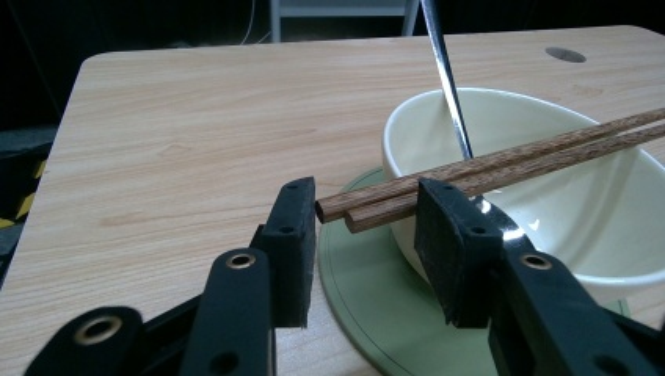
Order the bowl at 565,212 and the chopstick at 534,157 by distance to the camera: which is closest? The chopstick.
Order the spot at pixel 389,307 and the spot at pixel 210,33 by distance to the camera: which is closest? The spot at pixel 389,307.
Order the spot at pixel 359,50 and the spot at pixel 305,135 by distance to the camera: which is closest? The spot at pixel 305,135.
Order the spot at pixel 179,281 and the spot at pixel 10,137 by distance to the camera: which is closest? The spot at pixel 179,281.
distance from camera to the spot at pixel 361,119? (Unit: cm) Approximately 28.2 cm.
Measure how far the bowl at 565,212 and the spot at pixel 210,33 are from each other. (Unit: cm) Approximately 172.2 cm.
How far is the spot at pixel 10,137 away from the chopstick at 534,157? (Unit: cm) Approximately 165.0 cm.
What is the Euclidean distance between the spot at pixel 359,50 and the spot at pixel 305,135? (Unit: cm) Approximately 18.3 cm.
